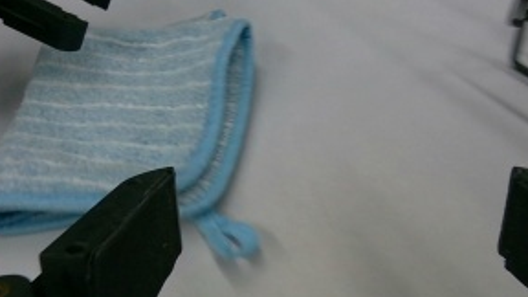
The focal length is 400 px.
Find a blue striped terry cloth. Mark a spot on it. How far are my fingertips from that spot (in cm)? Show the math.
Where the fingertips would meet: at (335, 184), depth ≈ 11.2 cm
Blue striped terry cloth: at (134, 105), depth ≈ 25.1 cm
Forward = object depth − fingertip depth = 25.1 − 11.2 = 13.9 cm
Right of the fingertips ≈ -11.5 cm
Down from the fingertips ≈ -4.1 cm
Total distance = √(forward² + right² + down²) = √(13.9² + (-11.5)² + (-4.1)²) = 18.5 cm
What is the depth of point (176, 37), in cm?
28.2
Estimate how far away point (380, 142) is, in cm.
21.8
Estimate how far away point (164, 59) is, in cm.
27.2
